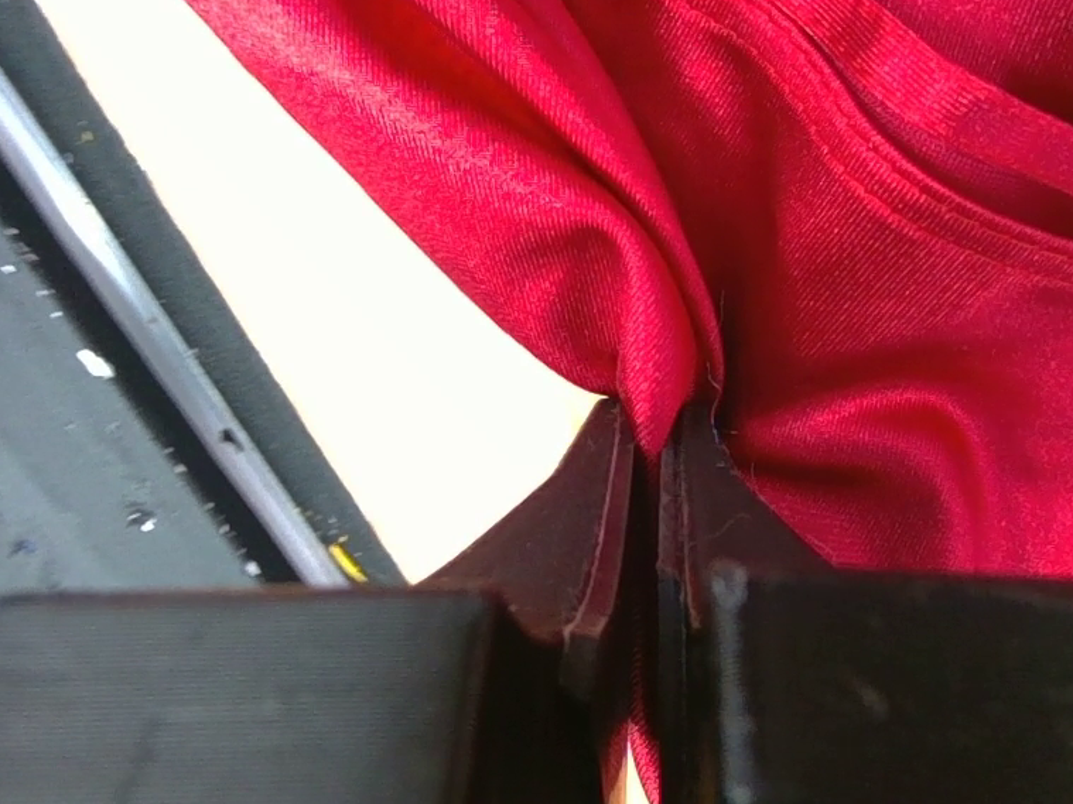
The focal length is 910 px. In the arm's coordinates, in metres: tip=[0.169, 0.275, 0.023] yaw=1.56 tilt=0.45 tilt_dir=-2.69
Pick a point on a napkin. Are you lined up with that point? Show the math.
Napkin: at (1068, 129)
Spot straight below the gripper: (652, 391)
Error right in the image ≈ 0.057 m
Error up in the image ≈ 0.050 m
Image right, in the arm's axes = (cos(yaw), sin(yaw)) = (cos(1.56), sin(1.56)) = (0.011, 1.000)
Image up, in the arm's axes = (-sin(yaw), cos(yaw)) = (-1.000, 0.011)
Move = error right * image right + error up * image up = 0.057 * (0.011, 1.000) + 0.050 * (-1.000, 0.011) = (-0.049, 0.058) m
New position = tip + move = (0.169, 0.275) + (-0.049, 0.058) = (0.120, 0.333) m
Distance to move = sqrt((-0.049)^2 + 0.058^2) = 0.076 m
Lined up (within 0.02 m)? 0.076 >= 0.02, so no
